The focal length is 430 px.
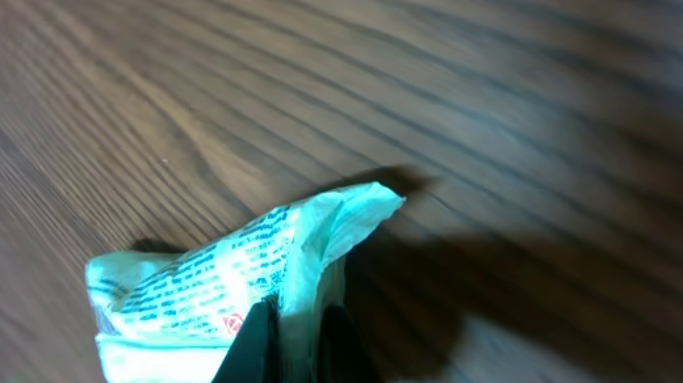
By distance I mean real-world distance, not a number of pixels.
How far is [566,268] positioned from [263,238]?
6.4 cm

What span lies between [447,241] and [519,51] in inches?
1.70

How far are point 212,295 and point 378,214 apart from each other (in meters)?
0.046

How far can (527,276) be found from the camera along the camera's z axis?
0.307ft

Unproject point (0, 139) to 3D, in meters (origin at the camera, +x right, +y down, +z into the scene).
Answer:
(-0.163, -0.025, 0.191)

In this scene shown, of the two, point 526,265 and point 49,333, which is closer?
point 526,265

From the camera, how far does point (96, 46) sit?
0.144 meters

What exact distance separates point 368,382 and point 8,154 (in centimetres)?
21.1

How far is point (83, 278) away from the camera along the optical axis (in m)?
0.178

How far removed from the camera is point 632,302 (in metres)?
0.086

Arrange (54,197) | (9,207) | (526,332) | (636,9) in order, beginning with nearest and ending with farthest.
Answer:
(636,9), (526,332), (54,197), (9,207)

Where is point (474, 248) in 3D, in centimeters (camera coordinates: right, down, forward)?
(2.9, 1.3, 9.7)

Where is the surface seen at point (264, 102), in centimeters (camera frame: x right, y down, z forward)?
(-2.1, -2.4, 11.5)

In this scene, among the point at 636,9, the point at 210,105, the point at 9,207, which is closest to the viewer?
the point at 636,9

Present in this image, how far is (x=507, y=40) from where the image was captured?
8.5cm

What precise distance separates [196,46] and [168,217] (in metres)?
0.059

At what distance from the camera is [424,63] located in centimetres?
9.4

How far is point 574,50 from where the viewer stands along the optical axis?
81 millimetres

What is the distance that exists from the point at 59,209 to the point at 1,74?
6.9 cm

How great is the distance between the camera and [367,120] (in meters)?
0.103

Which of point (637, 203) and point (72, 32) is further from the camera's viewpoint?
point (72, 32)

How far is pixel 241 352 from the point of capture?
0.071 metres

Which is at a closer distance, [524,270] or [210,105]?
[524,270]
